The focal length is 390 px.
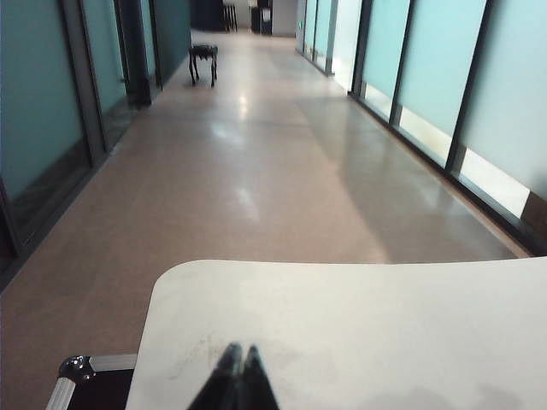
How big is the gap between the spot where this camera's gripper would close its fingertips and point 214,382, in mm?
13

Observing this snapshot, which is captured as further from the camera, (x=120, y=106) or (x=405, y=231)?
(x=120, y=106)

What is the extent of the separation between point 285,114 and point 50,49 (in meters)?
2.21

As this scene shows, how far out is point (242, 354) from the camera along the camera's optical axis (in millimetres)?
321

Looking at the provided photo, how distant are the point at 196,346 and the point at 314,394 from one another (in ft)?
0.34

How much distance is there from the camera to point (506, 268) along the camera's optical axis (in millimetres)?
444

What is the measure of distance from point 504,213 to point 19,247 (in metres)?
2.44

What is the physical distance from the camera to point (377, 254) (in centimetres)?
182.1

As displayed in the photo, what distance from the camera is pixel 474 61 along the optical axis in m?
2.30

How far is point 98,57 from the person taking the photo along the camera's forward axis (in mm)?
2880

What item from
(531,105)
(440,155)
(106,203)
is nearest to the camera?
(531,105)

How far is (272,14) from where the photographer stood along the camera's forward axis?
6584 mm

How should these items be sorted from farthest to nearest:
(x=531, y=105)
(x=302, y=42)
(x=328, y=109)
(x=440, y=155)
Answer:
(x=302, y=42) → (x=328, y=109) → (x=440, y=155) → (x=531, y=105)

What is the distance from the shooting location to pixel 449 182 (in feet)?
8.56

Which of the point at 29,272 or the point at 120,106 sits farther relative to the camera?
the point at 120,106

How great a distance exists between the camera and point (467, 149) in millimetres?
2480

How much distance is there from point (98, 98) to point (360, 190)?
6.415 feet

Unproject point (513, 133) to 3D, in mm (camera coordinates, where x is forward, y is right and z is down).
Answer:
(2031, 1210, -378)

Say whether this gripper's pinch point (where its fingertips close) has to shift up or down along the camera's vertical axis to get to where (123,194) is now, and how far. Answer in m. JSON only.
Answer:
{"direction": "up", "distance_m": 0.109}

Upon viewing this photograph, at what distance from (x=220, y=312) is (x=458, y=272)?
265 millimetres

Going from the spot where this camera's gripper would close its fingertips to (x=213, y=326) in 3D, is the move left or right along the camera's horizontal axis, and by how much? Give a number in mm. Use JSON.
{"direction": "left", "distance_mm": 51}

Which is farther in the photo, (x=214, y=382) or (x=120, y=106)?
(x=120, y=106)

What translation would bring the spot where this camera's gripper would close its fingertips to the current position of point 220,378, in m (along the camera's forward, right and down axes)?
(-0.012, -0.004, -0.001)

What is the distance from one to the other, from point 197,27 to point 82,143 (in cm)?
456.3

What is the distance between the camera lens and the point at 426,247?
1892 mm

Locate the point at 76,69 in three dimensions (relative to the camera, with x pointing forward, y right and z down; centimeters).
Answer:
(252.2, -132.1, -88.4)

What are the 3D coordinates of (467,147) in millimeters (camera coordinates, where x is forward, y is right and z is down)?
(2424, 1163, -366)
